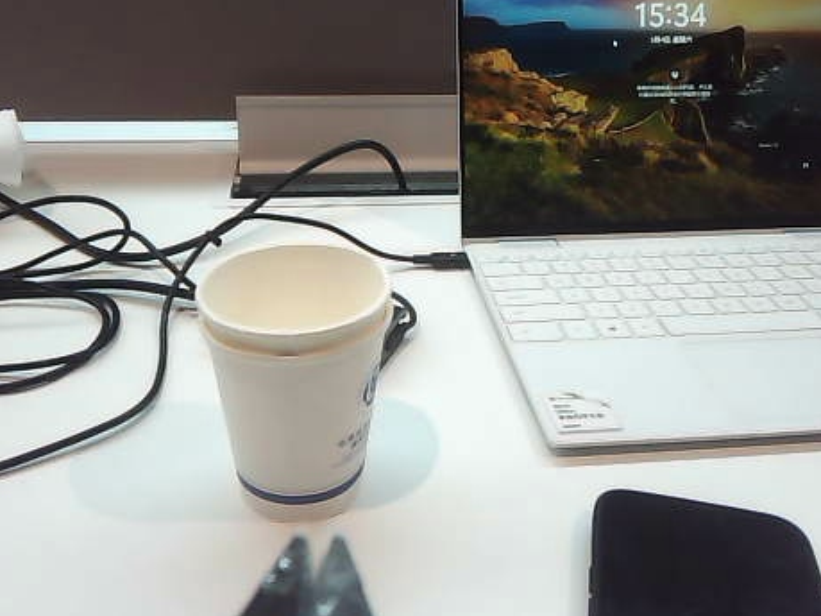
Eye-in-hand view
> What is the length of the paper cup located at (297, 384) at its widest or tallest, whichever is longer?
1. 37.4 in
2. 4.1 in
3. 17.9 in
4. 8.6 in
2.
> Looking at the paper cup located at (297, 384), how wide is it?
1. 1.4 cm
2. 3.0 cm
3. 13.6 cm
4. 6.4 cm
4.
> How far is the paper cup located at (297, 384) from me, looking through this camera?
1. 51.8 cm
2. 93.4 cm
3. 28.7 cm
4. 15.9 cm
3.
